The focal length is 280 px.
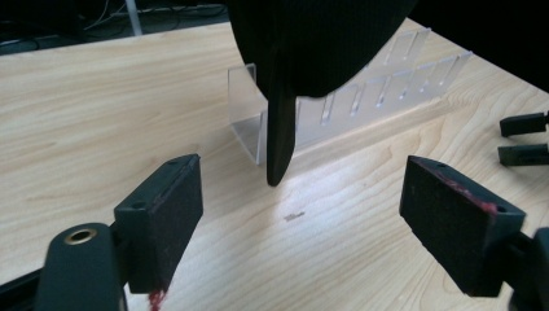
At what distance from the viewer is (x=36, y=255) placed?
19.5 cm

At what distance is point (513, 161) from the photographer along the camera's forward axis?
1.058 feet

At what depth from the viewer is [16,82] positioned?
31.2cm

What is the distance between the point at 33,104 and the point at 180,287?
259mm

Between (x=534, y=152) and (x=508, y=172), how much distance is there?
3.4cm

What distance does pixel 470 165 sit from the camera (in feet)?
1.086

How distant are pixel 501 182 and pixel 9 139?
1.660 ft

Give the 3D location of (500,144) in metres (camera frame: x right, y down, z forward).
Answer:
(0.291, -0.015, 0.359)

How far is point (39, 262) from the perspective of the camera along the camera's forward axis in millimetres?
194

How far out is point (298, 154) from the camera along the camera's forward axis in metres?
0.314

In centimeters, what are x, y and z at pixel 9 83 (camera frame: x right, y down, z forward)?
(-29.0, -7.9, 30.5)

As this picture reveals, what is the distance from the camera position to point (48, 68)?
354 millimetres

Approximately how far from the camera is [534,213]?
0.965 feet
